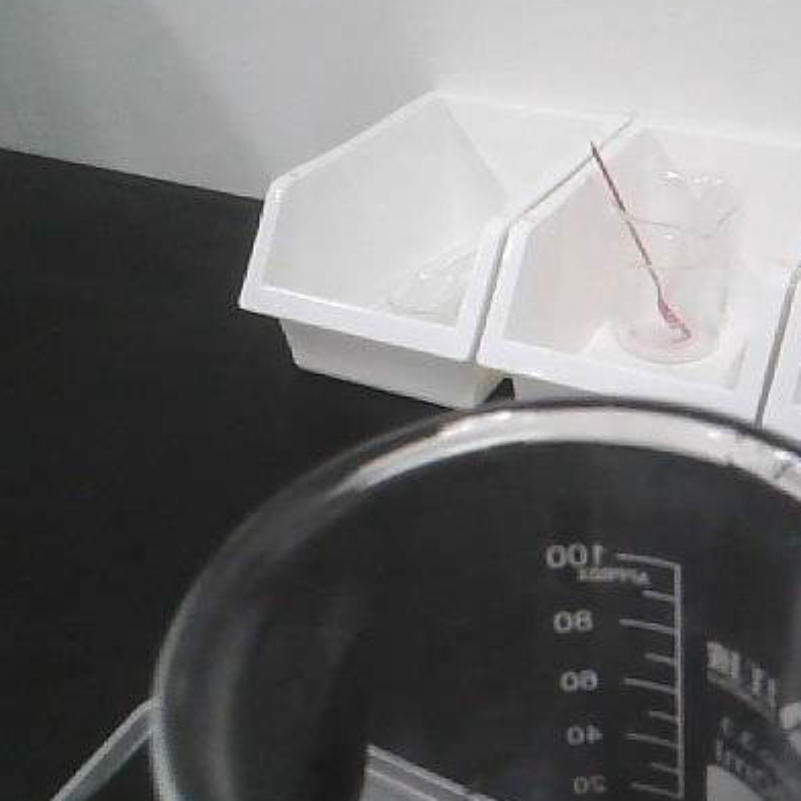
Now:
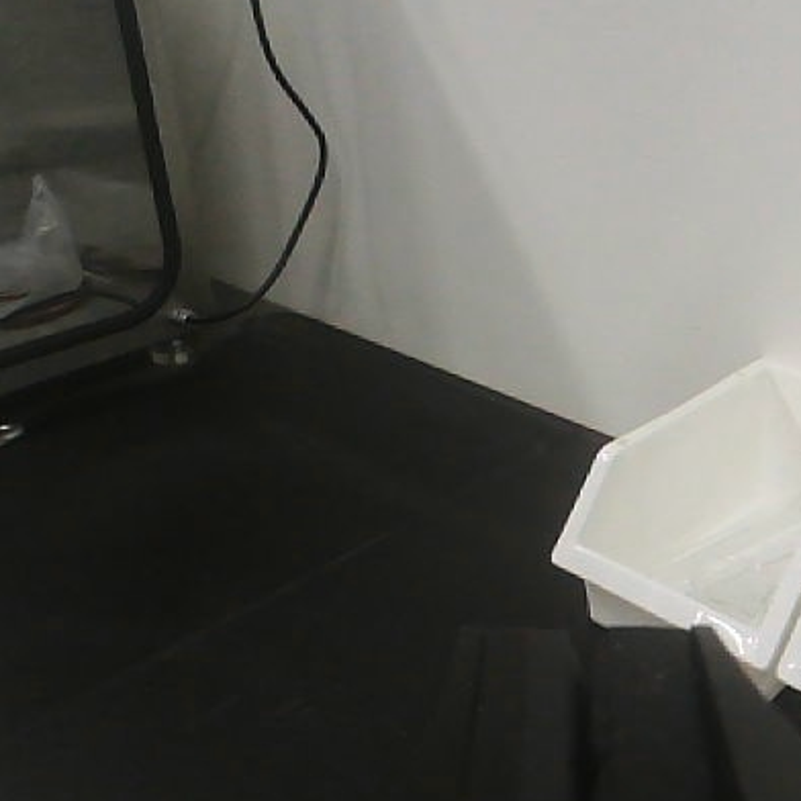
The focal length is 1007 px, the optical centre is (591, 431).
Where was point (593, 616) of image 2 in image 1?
[298, 361]
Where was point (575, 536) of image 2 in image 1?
[259, 277]
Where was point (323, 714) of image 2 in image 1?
[17, 496]
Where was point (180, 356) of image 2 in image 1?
out of view
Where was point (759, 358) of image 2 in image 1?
[428, 90]
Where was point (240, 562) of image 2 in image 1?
out of view
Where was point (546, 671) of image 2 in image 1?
on the gripper
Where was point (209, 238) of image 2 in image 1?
out of view
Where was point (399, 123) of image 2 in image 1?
out of view
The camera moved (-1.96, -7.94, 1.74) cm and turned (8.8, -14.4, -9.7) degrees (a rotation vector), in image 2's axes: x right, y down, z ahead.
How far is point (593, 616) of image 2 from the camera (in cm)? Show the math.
In image 1: (298, 361)
Lens distortion: small
Corrected for the turn = (298, 361) rotated by (-8.8, 14.4, 9.7) degrees = (561, 490)
Parallax in y = 490 − 616 = -126 px
Pixels from centre = 490 − 431 = 59 px
Depth = (focal length × move down − pixels from centre × move ahead) ÷ parallax = (1007 × (-7.94) − 59 × 1.74) ÷ (-126) = (-7995.58 − 102.66) ÷ (-126) = -8098.24 ÷ (-126) = 64.3 cm
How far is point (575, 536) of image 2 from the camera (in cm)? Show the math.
In image 1: (259, 277)
Lens distortion: small
Corrected for the turn = (259, 277) rotated by (-8.8, 14.4, 9.7) degrees = (541, 407)
Parallax in y = 407 − 536 = -129 px
Pixels from centre = 407 − 431 = -24 px
Depth = (focal length × move down − pixels from centre × move ahead) ÷ parallax = (1007 × (-7.94) − (-24) × 1.74) ÷ (-129) = (-7995.58 − (-41.76)) ÷ (-129) = -7953.82 ÷ (-129) = 61.7 cm
